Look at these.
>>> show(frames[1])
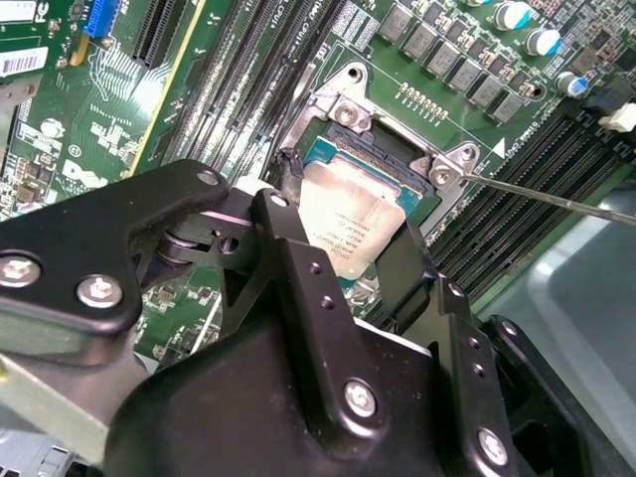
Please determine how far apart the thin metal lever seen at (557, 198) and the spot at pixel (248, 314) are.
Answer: approx 9.6 centimetres
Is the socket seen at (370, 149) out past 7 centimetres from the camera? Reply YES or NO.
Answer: YES.
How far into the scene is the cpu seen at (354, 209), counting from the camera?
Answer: Looks like 15.0 centimetres.
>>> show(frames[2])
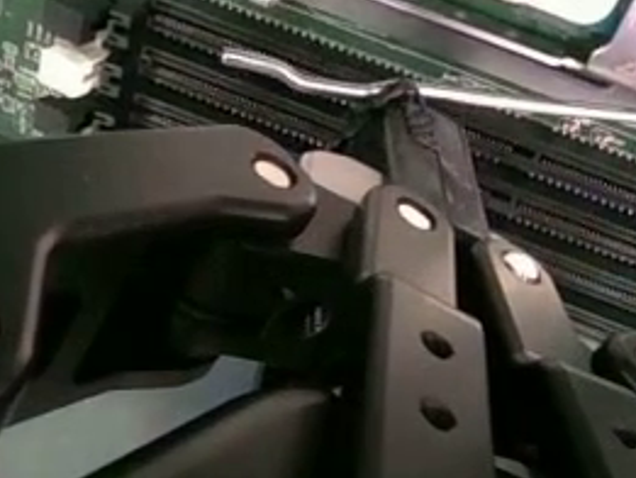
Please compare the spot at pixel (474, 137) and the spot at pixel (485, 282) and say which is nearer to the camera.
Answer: The spot at pixel (485, 282) is the nearer one.
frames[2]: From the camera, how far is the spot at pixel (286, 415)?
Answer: Its depth is about 9.0 centimetres.
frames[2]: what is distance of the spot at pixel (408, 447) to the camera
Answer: 8.1 centimetres or so.
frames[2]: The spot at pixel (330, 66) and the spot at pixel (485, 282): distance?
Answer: roughly 5.9 centimetres
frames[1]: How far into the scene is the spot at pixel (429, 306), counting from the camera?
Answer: The depth is 11.8 centimetres.
